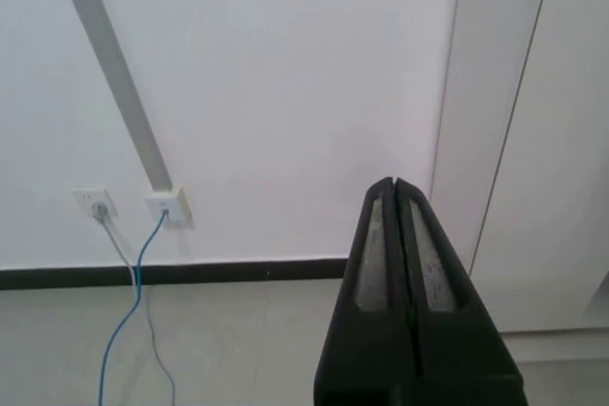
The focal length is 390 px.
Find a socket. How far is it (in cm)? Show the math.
Position in the image: (88, 195)
Opposite edges: (76, 201), (112, 201)
Size in pixels = 112 - 76 = 36 px
Actual size ≈ 6.1 cm
Depth = focal length × actual size / size in pixels = 390 × 6.1 / 36 = 66.1 cm
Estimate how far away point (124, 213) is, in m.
0.706
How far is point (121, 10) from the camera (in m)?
0.510
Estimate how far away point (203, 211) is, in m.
0.717
